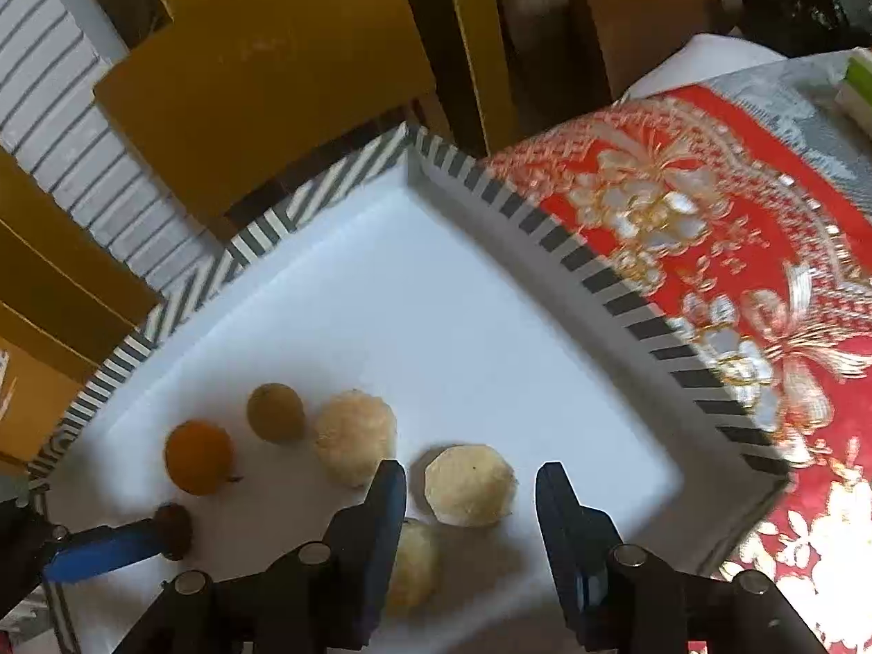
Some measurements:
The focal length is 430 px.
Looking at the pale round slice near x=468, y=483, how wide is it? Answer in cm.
3.1 cm
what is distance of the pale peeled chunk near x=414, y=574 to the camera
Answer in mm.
122 mm
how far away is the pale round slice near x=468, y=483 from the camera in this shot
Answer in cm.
13.6 cm
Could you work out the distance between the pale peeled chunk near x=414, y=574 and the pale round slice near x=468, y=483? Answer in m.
0.035 m
